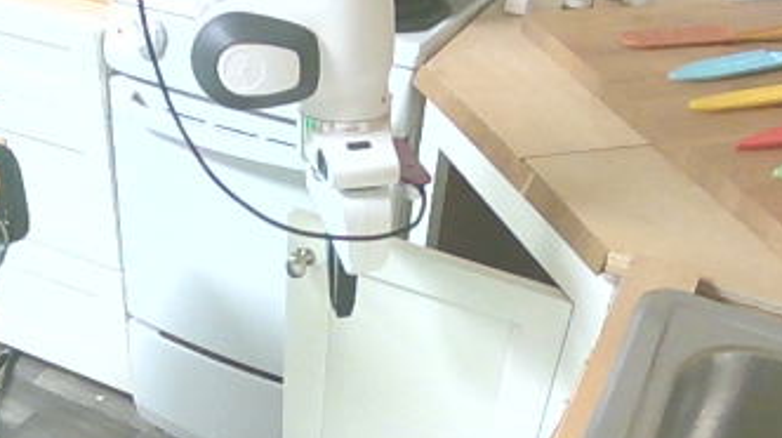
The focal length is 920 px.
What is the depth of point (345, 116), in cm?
81.1
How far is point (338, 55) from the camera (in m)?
0.78
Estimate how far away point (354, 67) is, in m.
0.79
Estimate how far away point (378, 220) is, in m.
0.81
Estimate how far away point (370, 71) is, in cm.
79.6
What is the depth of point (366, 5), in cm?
76.7
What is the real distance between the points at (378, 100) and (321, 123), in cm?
5.4
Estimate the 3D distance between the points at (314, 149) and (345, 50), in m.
0.09
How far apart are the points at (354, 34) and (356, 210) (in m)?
0.15
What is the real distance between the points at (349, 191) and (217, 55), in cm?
16.0
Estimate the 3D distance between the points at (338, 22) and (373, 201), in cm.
15.2
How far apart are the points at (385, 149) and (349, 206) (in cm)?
6.0
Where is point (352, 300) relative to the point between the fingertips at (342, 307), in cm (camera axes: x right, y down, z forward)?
0.9, -0.7, -1.6
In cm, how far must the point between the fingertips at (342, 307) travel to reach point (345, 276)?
4.9
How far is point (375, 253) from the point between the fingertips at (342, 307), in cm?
15.3
